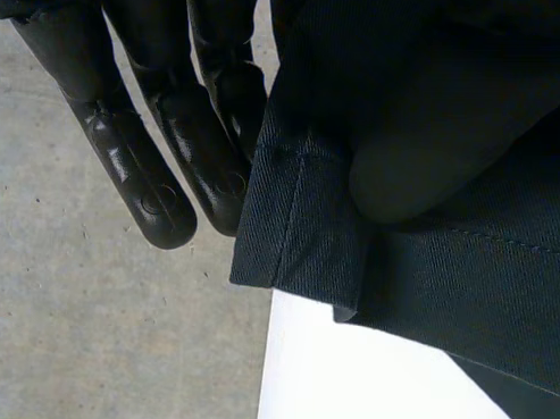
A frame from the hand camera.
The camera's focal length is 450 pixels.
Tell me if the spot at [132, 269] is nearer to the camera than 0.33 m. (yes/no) No
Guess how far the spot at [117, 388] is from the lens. 0.579 m
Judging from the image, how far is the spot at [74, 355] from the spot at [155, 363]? 0.102 m
